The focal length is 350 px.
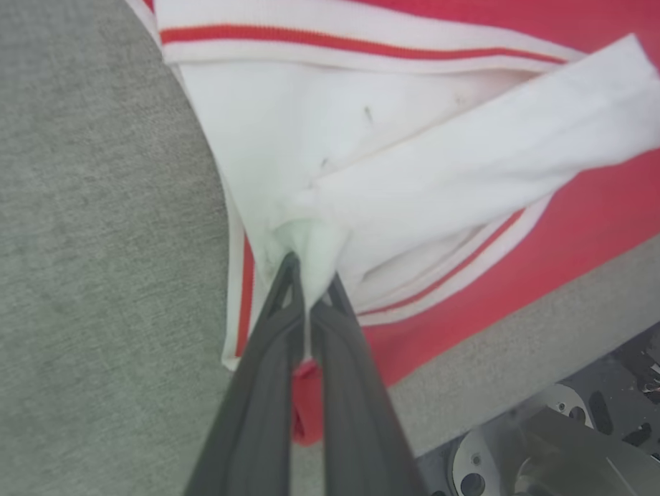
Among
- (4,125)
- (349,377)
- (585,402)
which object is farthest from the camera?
(585,402)

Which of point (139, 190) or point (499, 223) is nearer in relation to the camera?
point (139, 190)

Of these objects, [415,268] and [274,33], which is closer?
[274,33]

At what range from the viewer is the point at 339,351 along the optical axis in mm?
71

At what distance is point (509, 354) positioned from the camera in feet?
0.481

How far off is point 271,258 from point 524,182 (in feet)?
0.299

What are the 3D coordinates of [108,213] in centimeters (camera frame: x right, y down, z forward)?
(-6.9, -1.1, 10.6)

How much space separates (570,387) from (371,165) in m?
0.429

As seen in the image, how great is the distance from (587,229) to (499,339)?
58mm

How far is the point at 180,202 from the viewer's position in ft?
0.363

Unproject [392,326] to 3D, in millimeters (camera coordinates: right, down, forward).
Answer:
(23, 29, 130)

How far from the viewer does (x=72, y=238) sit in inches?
4.11

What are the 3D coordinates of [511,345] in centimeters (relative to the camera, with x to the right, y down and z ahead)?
(7.5, 4.0, 14.6)

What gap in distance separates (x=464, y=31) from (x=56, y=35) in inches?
5.35

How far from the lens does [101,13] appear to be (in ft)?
0.339

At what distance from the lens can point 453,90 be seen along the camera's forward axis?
0.125 metres

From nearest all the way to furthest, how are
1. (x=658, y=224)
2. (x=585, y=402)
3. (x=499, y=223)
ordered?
(x=499, y=223)
(x=658, y=224)
(x=585, y=402)

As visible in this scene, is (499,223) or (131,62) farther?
(499,223)

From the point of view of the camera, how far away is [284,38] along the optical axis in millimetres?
108

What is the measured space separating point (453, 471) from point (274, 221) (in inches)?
14.90

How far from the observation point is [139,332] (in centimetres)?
11.1

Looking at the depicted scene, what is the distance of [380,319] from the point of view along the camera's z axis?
0.419 feet

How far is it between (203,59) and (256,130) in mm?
27
